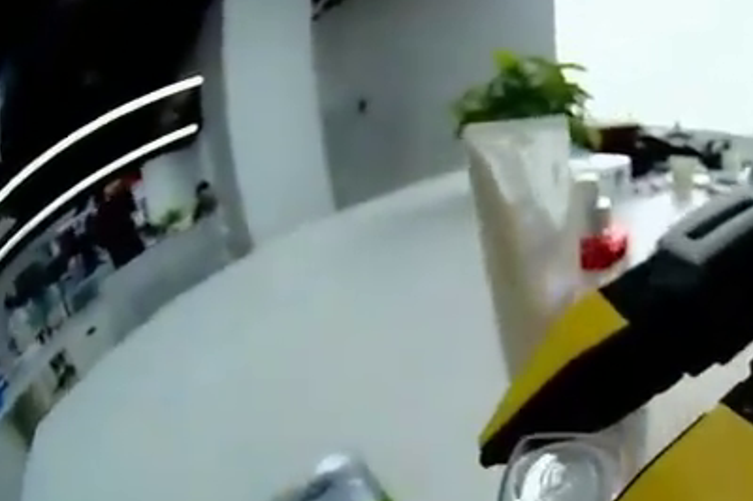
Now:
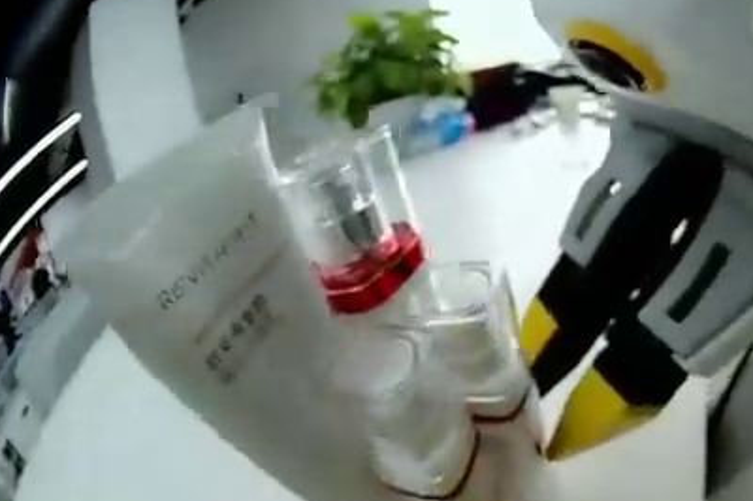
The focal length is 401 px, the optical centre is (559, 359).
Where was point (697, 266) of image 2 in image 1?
moved
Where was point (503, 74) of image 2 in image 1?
[627, 134]
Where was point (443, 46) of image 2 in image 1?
[576, 99]
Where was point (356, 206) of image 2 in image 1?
[601, 202]
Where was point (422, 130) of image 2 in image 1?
hidden
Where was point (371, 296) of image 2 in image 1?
[602, 260]
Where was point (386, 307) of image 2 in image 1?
[611, 270]
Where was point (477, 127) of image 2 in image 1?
hidden
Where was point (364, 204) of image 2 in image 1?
[604, 203]
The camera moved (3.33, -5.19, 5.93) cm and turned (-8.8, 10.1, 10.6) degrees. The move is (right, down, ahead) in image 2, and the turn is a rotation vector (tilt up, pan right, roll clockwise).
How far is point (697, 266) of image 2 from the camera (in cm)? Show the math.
Match in image 1: it moved, so can't triangulate
Estimated depth ≈ 10.6 cm
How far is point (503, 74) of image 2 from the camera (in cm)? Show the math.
Match in image 1: (627, 134)
Lens distortion: too large to triangulate
Estimated depth ≈ 85.7 cm
